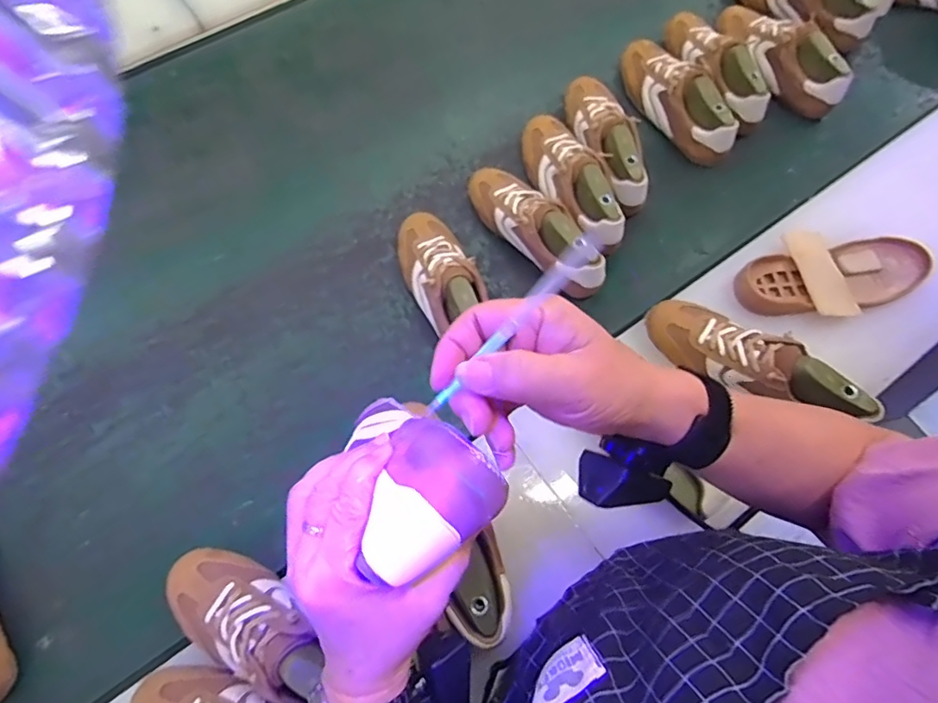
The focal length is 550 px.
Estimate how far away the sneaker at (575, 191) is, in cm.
82.0
